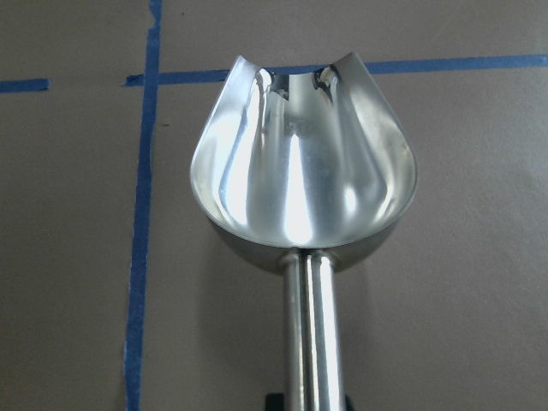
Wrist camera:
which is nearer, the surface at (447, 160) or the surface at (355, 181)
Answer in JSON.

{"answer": "surface at (355, 181)"}

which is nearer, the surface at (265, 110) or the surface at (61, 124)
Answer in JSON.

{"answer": "surface at (265, 110)"}

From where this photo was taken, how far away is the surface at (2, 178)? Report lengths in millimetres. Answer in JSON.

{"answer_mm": 257}

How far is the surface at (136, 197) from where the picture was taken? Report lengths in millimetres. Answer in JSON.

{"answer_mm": 252}

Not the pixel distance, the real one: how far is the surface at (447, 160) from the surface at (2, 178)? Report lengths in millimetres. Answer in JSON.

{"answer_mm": 291}

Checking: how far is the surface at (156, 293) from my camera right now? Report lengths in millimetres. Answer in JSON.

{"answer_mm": 233}

